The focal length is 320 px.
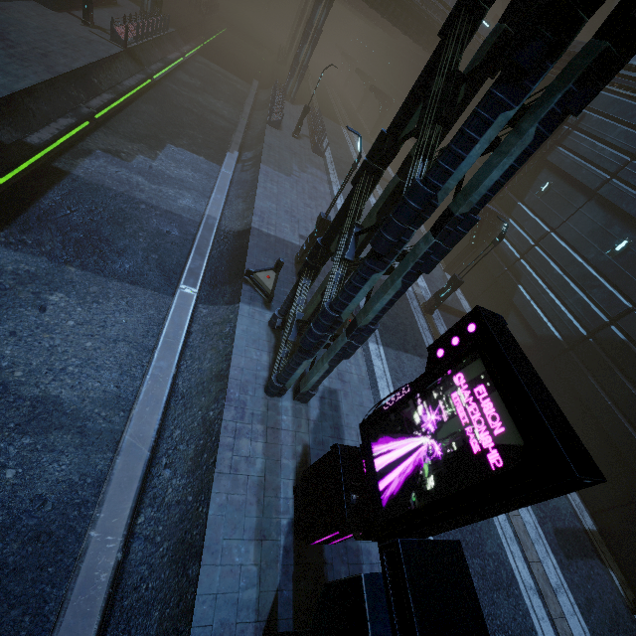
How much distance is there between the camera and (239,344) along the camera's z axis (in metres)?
9.81

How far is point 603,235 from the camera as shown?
14969 mm

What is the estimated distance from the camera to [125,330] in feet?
31.2

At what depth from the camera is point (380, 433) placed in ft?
18.8

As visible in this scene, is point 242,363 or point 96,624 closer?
point 96,624

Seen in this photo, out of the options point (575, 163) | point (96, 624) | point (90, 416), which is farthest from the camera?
point (575, 163)

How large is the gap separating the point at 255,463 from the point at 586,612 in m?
11.0

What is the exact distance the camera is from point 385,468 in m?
5.38

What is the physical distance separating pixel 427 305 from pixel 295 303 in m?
10.3

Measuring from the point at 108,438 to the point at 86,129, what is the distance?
15.0 metres

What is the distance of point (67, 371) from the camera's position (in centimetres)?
805

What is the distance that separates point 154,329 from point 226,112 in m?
23.3

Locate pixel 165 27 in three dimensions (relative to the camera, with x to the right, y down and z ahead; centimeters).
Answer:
(-1372, -2614, 2859)

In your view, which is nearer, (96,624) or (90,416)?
(96,624)

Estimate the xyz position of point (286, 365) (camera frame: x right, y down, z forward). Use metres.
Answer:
(-0.82, 1.23, 8.29)

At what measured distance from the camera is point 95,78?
58.6 ft

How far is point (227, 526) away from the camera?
6.60 m

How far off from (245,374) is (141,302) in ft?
14.5

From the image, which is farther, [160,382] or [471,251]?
[471,251]

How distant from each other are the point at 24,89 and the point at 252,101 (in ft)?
64.5

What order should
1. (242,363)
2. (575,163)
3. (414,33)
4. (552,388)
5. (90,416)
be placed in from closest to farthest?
(90,416), (242,363), (552,388), (575,163), (414,33)

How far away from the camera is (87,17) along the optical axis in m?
20.5

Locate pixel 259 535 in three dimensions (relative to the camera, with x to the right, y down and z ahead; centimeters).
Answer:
(-124, 462, 677)
